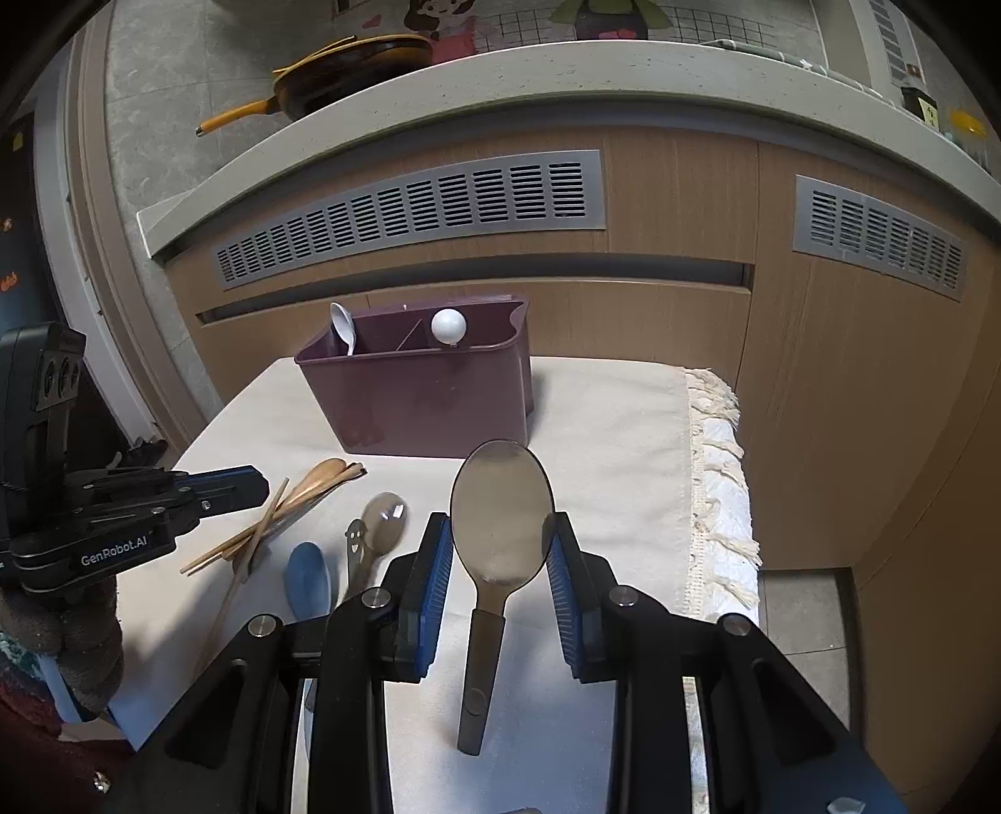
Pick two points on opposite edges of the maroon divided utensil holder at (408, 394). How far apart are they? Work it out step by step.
Physical size ≈ 13.3 cm
Edges: (409, 305), (420, 456)
Size in pixels = √((420 - 409)² + (456 - 305)²) = 151 px
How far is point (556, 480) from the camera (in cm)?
28.7
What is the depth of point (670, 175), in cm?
27.1
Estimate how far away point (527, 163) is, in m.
0.302
